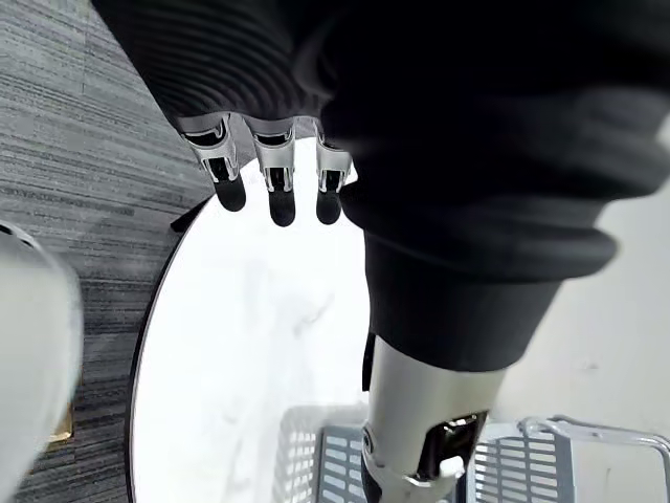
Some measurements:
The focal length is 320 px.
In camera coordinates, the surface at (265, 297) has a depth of 0.35 metres.
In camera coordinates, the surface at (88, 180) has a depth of 0.61 metres.
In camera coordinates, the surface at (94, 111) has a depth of 0.63 metres.
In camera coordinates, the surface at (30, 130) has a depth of 0.56 metres.
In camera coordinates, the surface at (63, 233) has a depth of 0.57 metres.
